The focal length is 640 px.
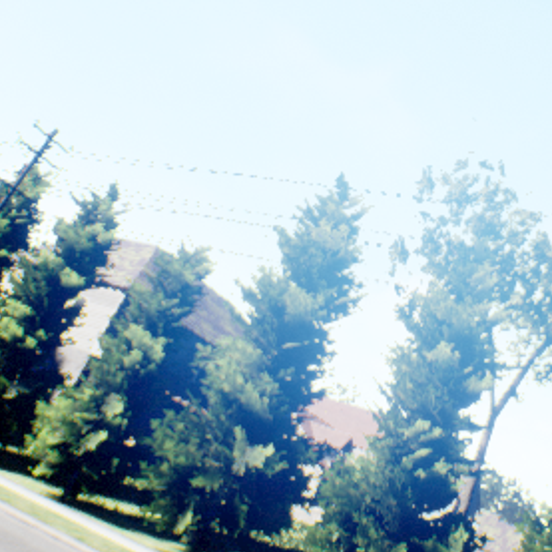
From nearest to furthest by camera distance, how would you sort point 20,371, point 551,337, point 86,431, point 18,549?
point 18,549, point 86,431, point 20,371, point 551,337

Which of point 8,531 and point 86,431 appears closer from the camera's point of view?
point 8,531

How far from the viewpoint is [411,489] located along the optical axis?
675 inches

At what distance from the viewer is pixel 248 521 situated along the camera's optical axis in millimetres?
19240

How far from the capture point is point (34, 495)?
21109 mm

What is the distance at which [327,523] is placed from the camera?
738 inches

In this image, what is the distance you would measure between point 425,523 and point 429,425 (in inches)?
92.3

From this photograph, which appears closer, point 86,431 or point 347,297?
point 347,297

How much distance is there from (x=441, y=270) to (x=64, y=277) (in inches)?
585

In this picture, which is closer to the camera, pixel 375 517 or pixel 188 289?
pixel 375 517

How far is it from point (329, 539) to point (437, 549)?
287cm

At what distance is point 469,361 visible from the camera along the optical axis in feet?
59.1

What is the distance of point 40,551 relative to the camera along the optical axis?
14.5 meters

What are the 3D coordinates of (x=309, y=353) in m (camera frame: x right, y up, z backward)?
(1.32, -2.35, -21.32)

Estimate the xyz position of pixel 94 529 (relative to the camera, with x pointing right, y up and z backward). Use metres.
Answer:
(-4.26, -6.20, -18.93)

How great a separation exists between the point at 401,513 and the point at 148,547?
6825 millimetres

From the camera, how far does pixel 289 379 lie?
21.0 meters

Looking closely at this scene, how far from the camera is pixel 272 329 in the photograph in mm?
21658

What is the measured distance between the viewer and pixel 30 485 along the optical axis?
23965 mm

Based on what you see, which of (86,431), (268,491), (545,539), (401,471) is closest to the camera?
(545,539)

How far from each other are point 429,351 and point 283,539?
39.1ft

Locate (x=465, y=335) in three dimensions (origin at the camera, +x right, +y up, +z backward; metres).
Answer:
(5.52, -1.67, -18.06)

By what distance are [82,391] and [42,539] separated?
827cm
